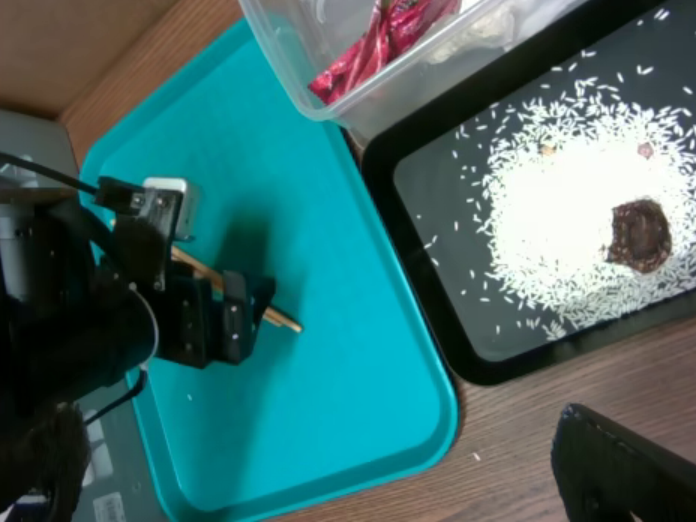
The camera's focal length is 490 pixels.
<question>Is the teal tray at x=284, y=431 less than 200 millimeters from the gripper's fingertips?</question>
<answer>No</answer>
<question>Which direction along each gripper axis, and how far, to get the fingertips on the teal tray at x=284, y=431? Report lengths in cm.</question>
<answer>The hand-frame displacement from the fingertips to the teal tray at x=284, y=431 is 3.0 centimeters to the left, 23.8 centimeters down and 23.8 centimeters forward.</answer>
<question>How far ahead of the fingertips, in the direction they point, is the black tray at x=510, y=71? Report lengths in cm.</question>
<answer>The black tray at x=510, y=71: 27.6 centimeters.</answer>
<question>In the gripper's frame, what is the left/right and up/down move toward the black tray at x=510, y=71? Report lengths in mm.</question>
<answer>Aligning the claw with the black tray at x=510, y=71 in the gripper frame takes 128 millimeters to the right and 45 millimeters up.</answer>
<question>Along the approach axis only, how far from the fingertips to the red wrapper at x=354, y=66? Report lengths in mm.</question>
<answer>273 millimeters along the approach axis.</answer>
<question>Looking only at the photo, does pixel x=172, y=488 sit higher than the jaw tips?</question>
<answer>No.</answer>
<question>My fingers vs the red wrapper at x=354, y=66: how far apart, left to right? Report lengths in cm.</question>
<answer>That's 2.2 centimeters to the right.</answer>
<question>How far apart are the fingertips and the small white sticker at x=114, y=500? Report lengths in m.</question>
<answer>My estimate: 0.411 meters.</answer>
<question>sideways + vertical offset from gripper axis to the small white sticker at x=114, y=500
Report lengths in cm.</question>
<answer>Go 17.8 centimeters to the left and 30.0 centimeters down.</answer>
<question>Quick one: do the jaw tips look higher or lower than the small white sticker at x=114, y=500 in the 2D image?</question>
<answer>In the 2D image, the jaw tips appear higher than the small white sticker at x=114, y=500.</answer>
